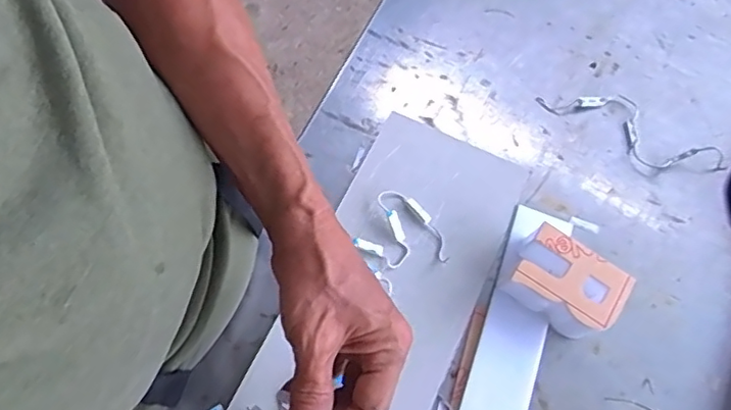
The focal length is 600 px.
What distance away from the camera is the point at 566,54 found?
590mm

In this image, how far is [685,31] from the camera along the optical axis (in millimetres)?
609

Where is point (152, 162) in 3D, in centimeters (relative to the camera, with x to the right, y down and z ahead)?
(-10.7, -2.1, 30.3)

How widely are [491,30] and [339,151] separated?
0.199m

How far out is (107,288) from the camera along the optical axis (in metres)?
0.263

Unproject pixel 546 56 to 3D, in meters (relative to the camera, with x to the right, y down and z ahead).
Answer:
(0.177, -0.145, 0.587)

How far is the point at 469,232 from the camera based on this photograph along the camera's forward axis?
51.0 centimetres

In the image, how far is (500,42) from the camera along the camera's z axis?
0.589 metres

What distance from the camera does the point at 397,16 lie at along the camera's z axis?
0.602 meters

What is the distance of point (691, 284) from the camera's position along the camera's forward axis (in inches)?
20.04

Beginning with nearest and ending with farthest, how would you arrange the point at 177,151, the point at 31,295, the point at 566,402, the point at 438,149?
the point at 31,295
the point at 177,151
the point at 566,402
the point at 438,149

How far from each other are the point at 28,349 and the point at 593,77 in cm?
52.8

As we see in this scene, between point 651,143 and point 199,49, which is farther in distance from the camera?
point 651,143

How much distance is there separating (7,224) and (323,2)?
4.691ft

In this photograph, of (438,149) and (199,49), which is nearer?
(199,49)

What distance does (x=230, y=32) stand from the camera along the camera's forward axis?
1.163 ft

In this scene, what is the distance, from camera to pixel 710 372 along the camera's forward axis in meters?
0.487

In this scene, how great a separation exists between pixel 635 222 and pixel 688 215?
50mm

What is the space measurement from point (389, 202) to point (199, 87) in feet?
0.704

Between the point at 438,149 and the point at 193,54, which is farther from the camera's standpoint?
the point at 438,149

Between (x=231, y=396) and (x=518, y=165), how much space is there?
0.313 m

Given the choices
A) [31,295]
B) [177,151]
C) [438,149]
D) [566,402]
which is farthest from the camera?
[438,149]

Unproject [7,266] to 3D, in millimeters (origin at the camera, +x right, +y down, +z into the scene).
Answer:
(-142, 25, 239)
